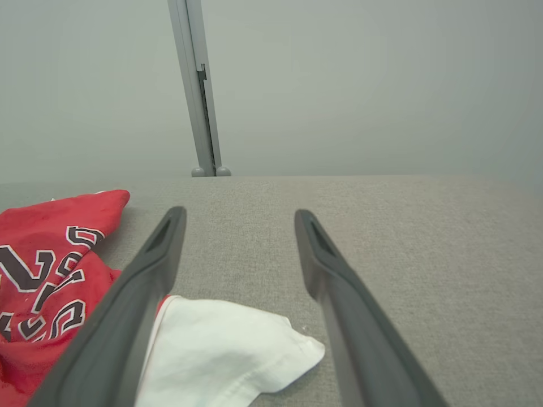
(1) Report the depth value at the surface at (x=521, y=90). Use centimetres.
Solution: Approximately 59.4cm.
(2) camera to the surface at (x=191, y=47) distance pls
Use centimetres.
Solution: Approximately 58.1cm.
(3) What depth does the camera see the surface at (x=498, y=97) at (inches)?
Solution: Depth: 23.9in.
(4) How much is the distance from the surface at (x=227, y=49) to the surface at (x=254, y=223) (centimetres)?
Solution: Just about 43.8cm.
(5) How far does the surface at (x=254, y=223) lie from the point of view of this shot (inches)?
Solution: It's about 12.9in away.
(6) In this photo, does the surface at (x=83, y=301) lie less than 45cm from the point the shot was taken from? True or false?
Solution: True.
